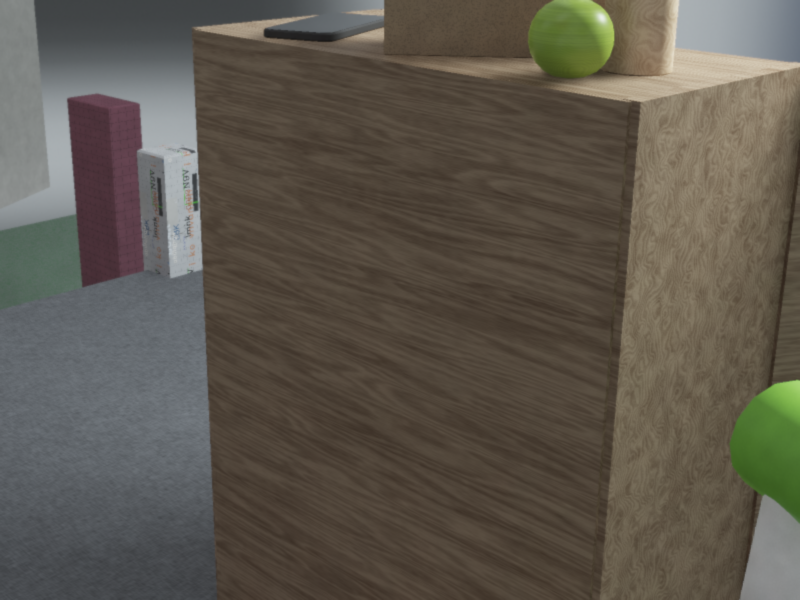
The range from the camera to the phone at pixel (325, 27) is 1.10 metres.
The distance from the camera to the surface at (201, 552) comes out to 1.47 metres.
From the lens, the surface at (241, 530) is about 1.29 metres away.
